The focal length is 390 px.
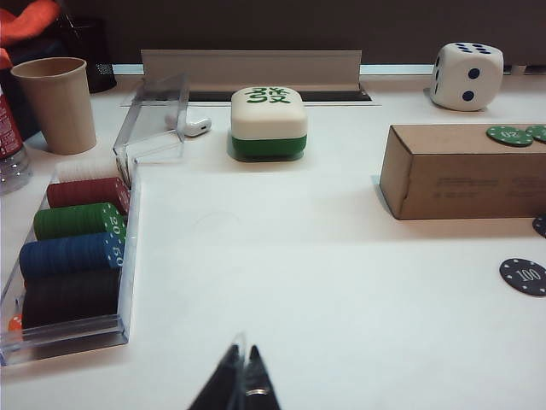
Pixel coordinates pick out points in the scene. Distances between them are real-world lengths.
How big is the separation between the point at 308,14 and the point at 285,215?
44.1 centimetres

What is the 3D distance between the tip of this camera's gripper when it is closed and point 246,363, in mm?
157

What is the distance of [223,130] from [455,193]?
0.304 m

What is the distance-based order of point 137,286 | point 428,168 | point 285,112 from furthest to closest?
point 285,112 → point 428,168 → point 137,286

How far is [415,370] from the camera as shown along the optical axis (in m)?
0.237

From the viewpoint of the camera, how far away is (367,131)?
0.523m

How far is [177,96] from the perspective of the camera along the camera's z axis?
58.8 cm

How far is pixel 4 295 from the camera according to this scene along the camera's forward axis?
0.800 ft

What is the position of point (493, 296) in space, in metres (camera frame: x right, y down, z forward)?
(0.156, 0.066, 0.285)

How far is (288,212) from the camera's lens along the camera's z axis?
0.369 metres

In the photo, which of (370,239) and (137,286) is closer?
(137,286)

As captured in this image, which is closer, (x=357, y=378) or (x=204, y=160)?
(x=357, y=378)

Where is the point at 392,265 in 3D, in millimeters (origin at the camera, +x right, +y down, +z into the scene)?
(90, 47, 311)

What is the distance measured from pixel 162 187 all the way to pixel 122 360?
0.199m

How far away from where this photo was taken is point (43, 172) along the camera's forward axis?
1.393ft

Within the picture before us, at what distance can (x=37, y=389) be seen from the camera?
225mm

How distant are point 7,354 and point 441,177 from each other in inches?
13.60

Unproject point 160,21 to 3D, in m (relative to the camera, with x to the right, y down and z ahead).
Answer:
(-0.199, -0.307, 0.648)

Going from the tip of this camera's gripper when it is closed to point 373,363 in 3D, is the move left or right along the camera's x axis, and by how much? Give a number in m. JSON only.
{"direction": "right", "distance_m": 0.067}

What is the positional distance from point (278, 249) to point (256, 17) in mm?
482

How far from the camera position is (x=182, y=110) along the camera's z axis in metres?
0.508

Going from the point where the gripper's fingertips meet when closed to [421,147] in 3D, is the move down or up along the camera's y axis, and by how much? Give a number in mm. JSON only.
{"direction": "up", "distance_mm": 89}

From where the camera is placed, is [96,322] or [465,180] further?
[465,180]

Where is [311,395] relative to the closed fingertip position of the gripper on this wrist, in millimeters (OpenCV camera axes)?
(27, 71, 128)

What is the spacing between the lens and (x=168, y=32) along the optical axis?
659mm

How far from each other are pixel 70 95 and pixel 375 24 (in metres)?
0.501

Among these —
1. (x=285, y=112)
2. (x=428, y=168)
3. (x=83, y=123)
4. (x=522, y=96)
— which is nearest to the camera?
(x=428, y=168)
